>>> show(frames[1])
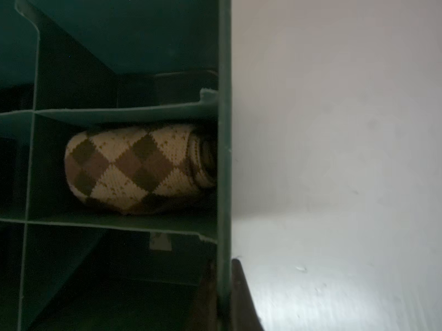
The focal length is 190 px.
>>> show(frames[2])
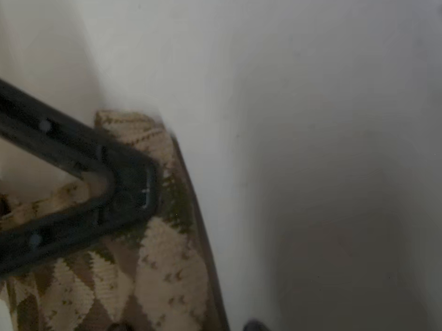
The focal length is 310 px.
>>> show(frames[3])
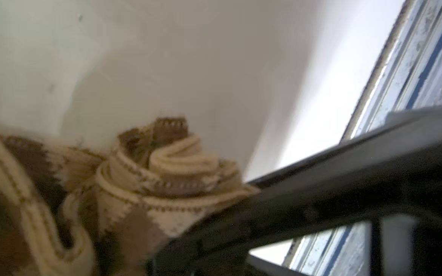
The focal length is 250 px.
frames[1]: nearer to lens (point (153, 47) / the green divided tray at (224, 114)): green divided tray at (224, 114)
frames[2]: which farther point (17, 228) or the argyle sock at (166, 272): argyle sock at (166, 272)
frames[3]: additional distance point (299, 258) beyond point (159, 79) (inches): 4.0
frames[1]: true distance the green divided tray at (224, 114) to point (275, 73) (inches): 4.7
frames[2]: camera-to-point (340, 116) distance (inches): 3.0
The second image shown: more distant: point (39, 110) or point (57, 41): point (57, 41)
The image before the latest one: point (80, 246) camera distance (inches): 2.9
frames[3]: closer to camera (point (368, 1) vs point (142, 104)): point (142, 104)
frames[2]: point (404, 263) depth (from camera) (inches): 2.9
